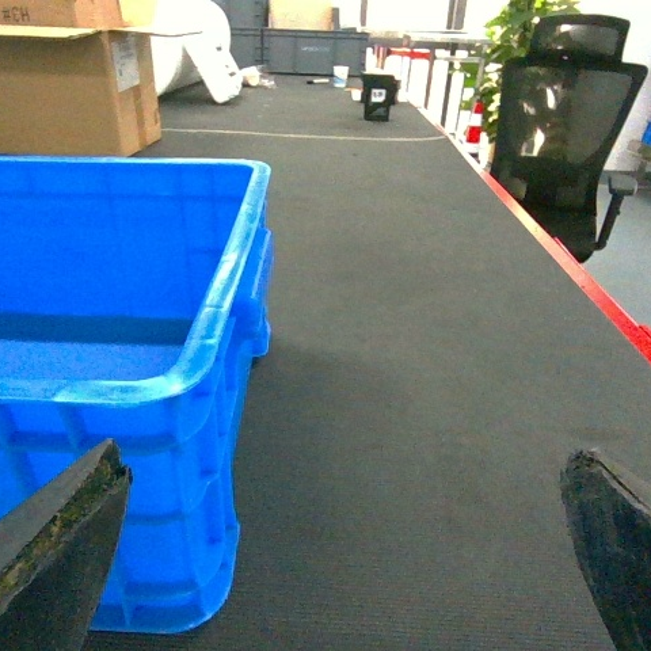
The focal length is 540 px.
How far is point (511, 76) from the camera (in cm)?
205.5
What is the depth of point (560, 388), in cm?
49.1
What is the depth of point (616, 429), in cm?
44.3
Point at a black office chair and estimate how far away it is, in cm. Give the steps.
Location: (560, 121)
Edges: (497, 120), (614, 142)
Size in the image = √((614 − 497)² + (142 − 120)²) = 119 px
True size ≈ 43.0 cm
Depth = focal length × true size ÷ size in the image = 540 × 43.0 ÷ 119 = 195.1 cm
